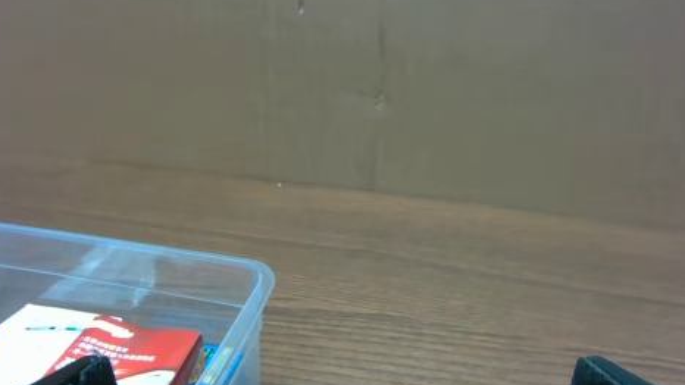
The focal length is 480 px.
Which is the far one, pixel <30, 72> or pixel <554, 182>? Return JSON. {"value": "pixel <30, 72>"}
